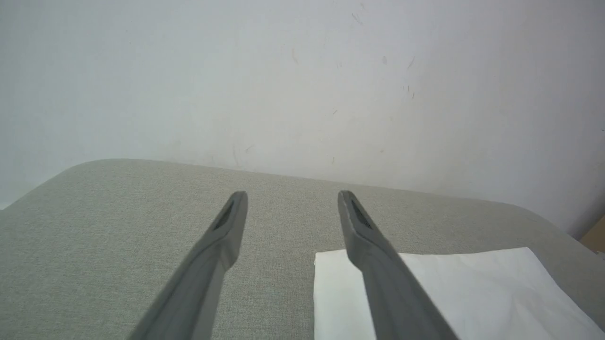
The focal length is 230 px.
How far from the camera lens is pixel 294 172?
642 millimetres

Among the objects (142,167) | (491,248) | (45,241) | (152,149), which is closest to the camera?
(45,241)

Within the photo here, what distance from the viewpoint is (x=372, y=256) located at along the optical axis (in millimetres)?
72

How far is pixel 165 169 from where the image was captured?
0.43m

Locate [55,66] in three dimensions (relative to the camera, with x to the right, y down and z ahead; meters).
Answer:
(-0.540, -0.214, 0.480)

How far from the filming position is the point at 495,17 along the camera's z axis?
48.5cm

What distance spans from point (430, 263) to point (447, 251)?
50mm

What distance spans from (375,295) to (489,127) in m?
0.74

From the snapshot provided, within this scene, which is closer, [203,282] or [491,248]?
[203,282]

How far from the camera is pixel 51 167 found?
59.6 cm

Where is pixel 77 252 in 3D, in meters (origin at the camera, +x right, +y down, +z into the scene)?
(-0.244, 0.098, 0.242)

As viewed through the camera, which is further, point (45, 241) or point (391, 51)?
point (391, 51)

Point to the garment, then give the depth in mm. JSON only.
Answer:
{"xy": [449, 287], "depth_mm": 277}

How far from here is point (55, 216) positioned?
0.28 meters

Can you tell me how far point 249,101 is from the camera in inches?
21.44

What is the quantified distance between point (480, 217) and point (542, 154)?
1.434ft

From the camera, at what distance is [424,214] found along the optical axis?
421 mm

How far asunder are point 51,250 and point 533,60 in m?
0.95
